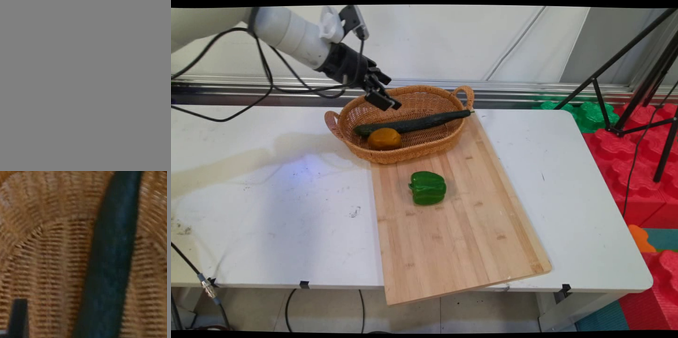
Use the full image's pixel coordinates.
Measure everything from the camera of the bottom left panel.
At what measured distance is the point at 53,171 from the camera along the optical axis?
385mm

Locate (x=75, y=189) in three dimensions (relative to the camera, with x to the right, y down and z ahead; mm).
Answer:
(-8, -65, 402)

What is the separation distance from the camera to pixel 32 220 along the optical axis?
0.40 metres

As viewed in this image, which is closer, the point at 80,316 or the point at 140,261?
the point at 80,316

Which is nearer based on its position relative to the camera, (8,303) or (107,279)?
(107,279)

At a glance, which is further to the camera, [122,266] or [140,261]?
[140,261]

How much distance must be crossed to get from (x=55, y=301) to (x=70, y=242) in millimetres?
61

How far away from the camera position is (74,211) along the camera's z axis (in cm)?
40.3

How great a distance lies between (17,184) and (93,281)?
12.9cm

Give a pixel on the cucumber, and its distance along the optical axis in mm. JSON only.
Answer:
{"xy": [110, 260], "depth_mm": 318}

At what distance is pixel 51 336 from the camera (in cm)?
35.1

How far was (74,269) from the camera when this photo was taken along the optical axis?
1.243 feet

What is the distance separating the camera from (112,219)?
323mm

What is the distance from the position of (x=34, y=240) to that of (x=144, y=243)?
105 millimetres

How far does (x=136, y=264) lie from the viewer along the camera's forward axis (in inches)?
14.77

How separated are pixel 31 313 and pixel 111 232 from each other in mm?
106

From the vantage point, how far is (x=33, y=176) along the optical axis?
38.2 centimetres

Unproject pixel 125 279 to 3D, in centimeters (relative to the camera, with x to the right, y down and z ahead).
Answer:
(3.2, 1.9, 32.1)
